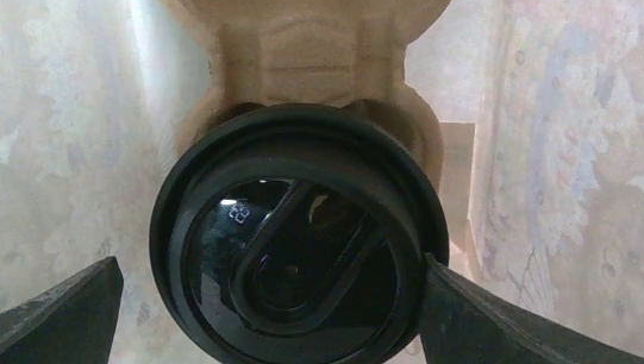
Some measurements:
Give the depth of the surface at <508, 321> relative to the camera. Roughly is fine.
around 10 centimetres
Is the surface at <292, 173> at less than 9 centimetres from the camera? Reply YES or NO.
NO
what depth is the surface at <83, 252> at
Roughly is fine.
around 21 centimetres
